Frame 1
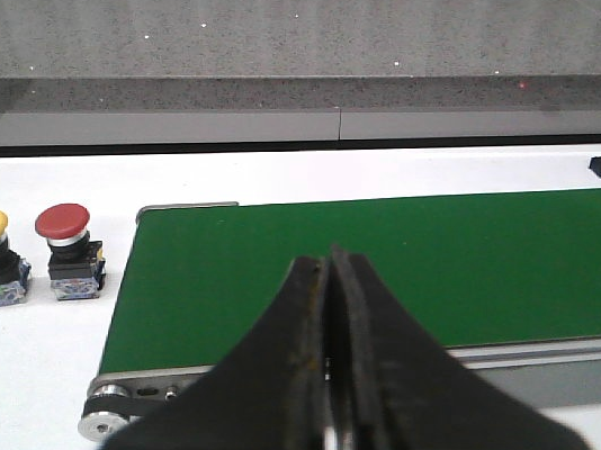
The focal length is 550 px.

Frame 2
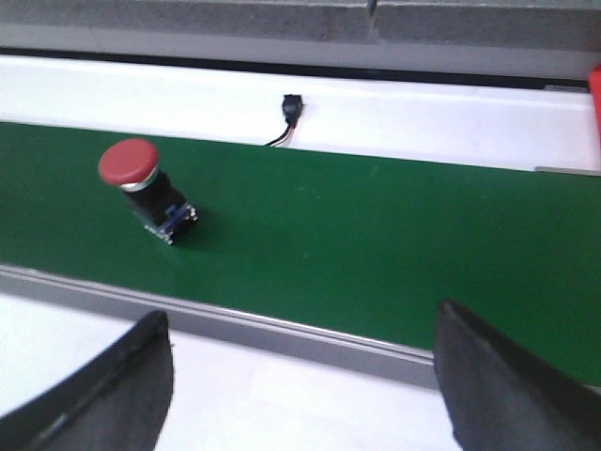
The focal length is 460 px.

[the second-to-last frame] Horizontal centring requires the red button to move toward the right.
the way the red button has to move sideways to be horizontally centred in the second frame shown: right.
